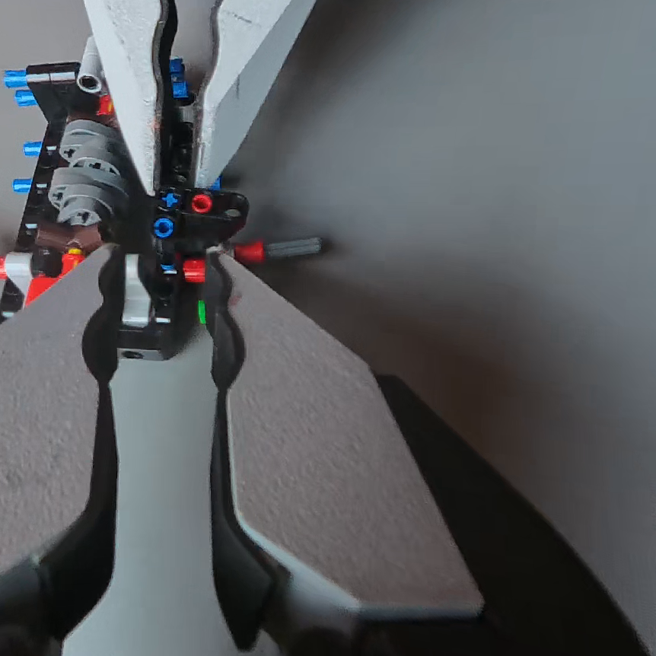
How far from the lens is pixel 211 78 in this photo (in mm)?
141

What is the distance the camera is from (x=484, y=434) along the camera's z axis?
0.172 metres

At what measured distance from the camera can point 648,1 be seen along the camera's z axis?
22.5 cm

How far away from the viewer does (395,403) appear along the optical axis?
0.313 ft

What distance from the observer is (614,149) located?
204 mm
